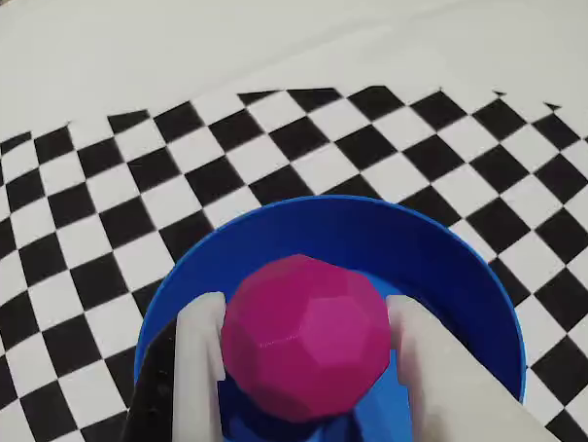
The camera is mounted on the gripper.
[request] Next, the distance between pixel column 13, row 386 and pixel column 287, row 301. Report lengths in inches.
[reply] That's roughly 5 inches.
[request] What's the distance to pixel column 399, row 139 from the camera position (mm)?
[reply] Approximately 219 millimetres.
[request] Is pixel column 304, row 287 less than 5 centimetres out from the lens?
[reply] No
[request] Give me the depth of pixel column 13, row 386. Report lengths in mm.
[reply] 159 millimetres or so.
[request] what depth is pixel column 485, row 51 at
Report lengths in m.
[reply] 0.25 metres from the camera.
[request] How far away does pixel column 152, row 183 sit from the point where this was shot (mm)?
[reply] It's about 214 millimetres away.
